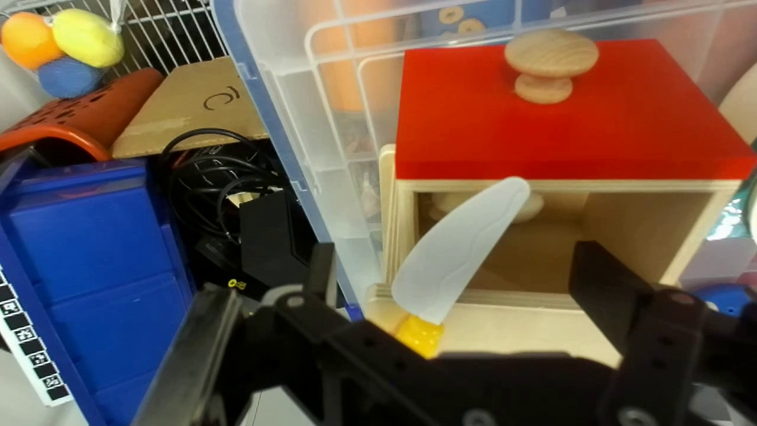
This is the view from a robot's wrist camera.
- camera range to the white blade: 156 millimetres
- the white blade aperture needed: 22 millimetres
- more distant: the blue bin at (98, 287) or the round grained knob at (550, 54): The blue bin
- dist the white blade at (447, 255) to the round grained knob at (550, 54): 81 millimetres
